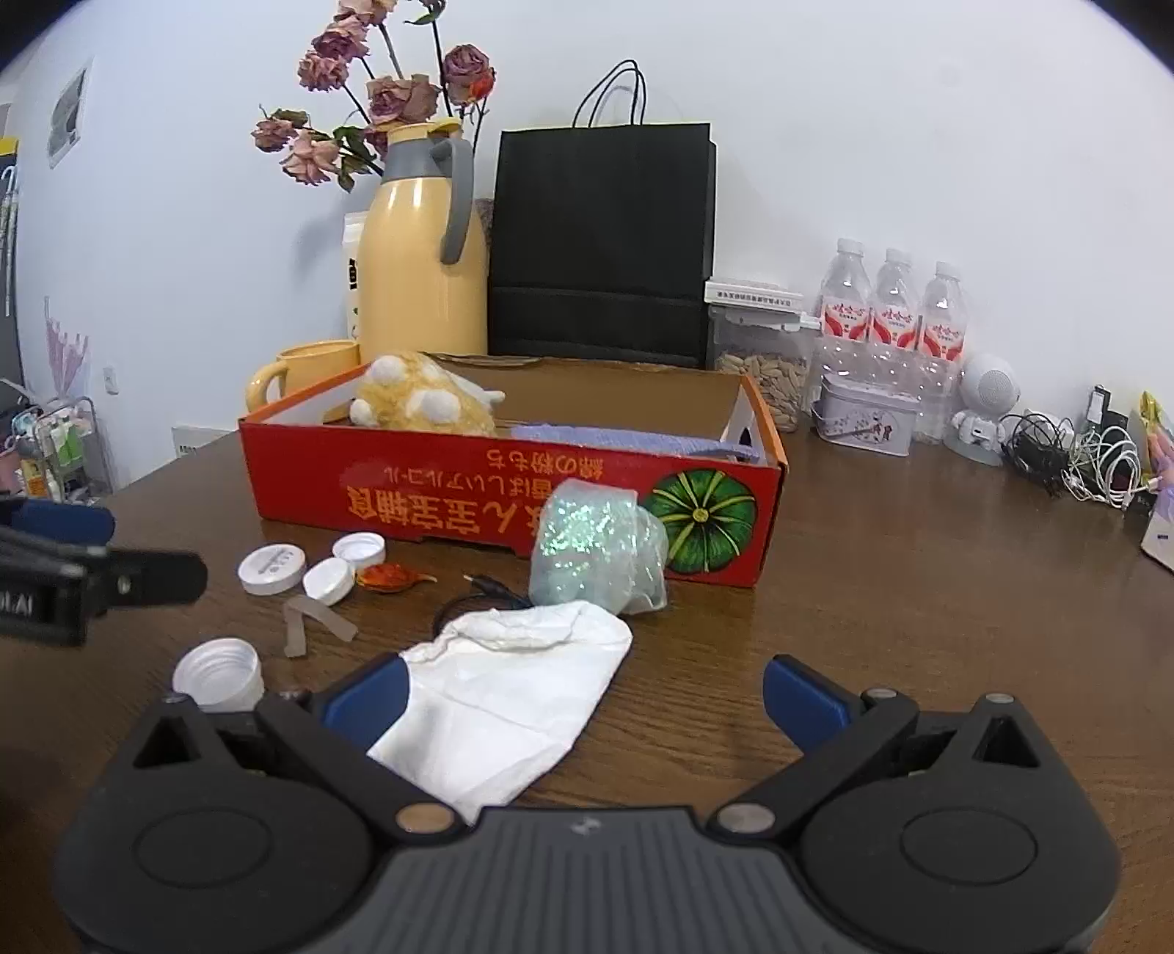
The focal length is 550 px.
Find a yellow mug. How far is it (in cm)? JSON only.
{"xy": [309, 371], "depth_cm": 49.7}
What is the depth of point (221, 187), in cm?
74.7
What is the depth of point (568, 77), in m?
0.540
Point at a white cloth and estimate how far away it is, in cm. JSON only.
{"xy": [514, 683], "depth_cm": 19.9}
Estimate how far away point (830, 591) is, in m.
0.284
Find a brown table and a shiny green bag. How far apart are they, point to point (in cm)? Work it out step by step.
Brown table: pixel (918, 588), depth ≈ 28.9 cm
Shiny green bag: pixel (599, 547), depth ≈ 22.4 cm
Offset in the image plane ≈ 20.0 cm
Depth offset = 28.9 − 22.4 = 6.5 cm
Total distance = √(offset in the image plane² + depth offset²) = √(20.0² + 6.5²) = 21.0 cm
